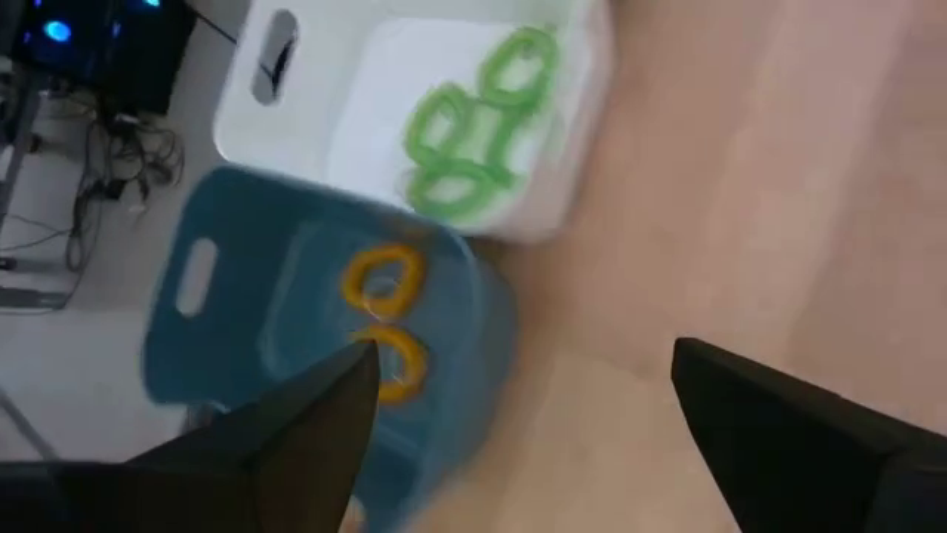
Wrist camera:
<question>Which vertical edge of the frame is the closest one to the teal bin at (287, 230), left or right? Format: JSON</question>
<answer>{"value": "left"}</answer>
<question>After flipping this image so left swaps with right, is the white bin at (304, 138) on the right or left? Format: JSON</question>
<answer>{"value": "right"}</answer>
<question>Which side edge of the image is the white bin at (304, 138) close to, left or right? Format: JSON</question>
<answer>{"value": "left"}</answer>
